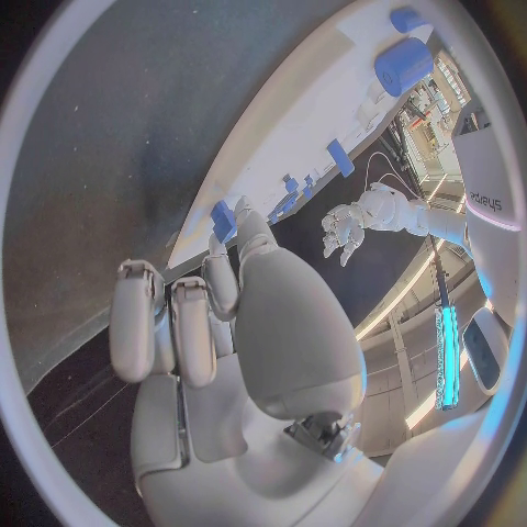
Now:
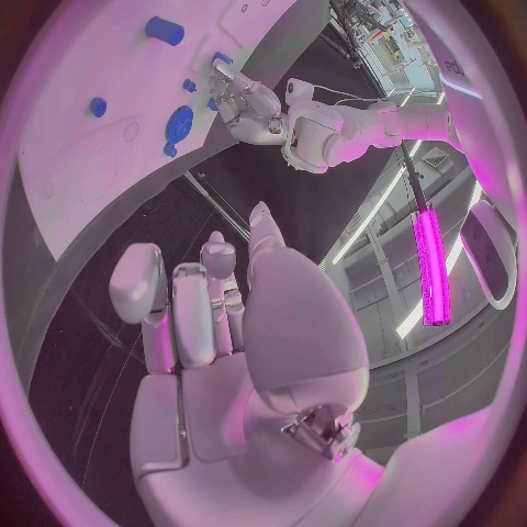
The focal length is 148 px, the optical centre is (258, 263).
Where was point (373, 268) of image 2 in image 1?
[390, 356]
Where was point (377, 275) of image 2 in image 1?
[393, 363]
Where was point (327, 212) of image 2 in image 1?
[357, 294]
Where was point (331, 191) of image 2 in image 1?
[363, 275]
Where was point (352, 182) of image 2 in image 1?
[384, 270]
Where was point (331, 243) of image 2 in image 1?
[355, 324]
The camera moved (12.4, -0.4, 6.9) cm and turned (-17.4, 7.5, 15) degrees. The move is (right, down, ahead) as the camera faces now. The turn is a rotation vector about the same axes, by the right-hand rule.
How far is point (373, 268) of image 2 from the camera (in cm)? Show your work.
Match in image 1: (390, 356)
Lens distortion: too large to triangulate
Estimated depth ≈ 236.6 cm
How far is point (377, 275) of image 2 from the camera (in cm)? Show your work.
Match in image 1: (393, 363)
Lens distortion: too large to triangulate
Estimated depth ≈ 227.5 cm
